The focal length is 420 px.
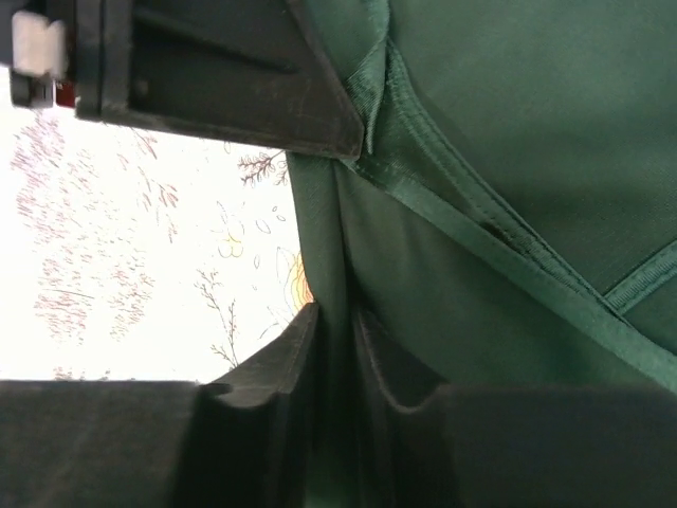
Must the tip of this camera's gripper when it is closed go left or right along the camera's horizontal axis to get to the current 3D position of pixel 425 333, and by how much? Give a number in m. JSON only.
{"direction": "right", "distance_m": 0.031}

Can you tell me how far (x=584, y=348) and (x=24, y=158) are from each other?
303 mm

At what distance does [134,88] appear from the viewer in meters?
0.09

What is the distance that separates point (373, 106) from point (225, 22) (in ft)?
0.18

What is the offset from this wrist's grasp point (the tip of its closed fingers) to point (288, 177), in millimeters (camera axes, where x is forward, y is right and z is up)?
(19, -19, 52)

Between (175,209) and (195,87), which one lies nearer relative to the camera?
(195,87)

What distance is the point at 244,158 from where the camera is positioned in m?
0.18

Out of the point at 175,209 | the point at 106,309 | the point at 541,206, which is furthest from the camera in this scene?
the point at 106,309

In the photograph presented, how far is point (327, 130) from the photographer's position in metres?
0.13

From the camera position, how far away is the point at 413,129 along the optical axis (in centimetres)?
13.8

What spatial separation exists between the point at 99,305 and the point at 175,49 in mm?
166

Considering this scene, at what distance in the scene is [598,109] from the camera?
4.72 inches

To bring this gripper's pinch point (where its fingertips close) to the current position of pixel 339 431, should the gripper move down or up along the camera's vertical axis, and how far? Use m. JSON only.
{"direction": "down", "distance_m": 0.040}

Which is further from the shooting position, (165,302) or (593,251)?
(165,302)

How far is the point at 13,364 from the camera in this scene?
0.26 m

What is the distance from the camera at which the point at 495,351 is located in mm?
131

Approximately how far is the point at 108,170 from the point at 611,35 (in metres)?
0.22

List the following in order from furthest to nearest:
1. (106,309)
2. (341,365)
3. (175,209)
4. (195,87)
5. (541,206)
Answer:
(106,309), (175,209), (341,365), (541,206), (195,87)

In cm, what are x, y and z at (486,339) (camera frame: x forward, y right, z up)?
(13.2, 4.7, -2.6)

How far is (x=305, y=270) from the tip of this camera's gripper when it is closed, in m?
0.02

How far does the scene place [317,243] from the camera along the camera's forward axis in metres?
0.15

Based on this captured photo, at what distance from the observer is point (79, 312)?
22.7 centimetres

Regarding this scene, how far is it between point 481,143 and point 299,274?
82 mm

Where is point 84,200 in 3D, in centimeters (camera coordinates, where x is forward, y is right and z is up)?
(22.4, -13.9, 3.2)

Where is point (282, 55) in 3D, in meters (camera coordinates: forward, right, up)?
(0.116, -0.016, 0.057)

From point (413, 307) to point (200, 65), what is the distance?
9.7 centimetres
